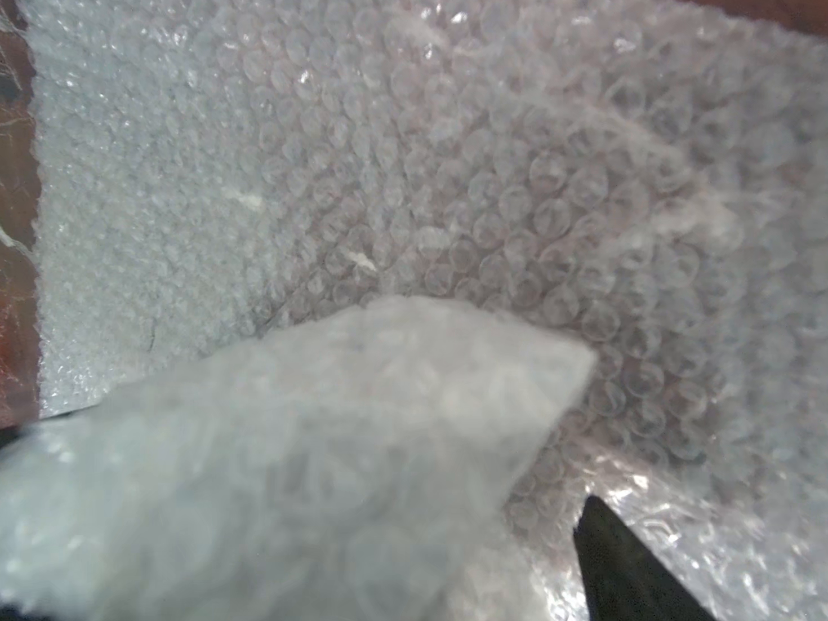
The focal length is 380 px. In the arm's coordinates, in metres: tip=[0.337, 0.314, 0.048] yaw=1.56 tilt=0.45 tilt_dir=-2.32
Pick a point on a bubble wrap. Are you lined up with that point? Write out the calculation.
Bubble wrap: pixel (613, 162)
Spot straight below the gripper: (474, 444)
Error right in the picture: about 0.036 m
Error up in the picture: about 0.081 m
Picture right, in the arm's axes = (cos(yaw), sin(yaw)) = (cos(1.56), sin(1.56)) = (0.011, 1.000)
Picture up, in the arm's axes = (-sin(yaw), cos(yaw)) = (-1.000, 0.011)
Move = error right * picture right + error up * picture up = 0.036 * (0.011, 1.000) + 0.081 * (-1.000, 0.011) = (-0.081, 0.037) m
New position = tip + move = (0.337, 0.314) + (-0.081, 0.037) = (0.256, 0.351) m
Length of the move = sqrt((-0.081)^2 + 0.037^2) = 0.089 m
Lined up (within 0.02 m)? 0.089 >= 0.02, so no
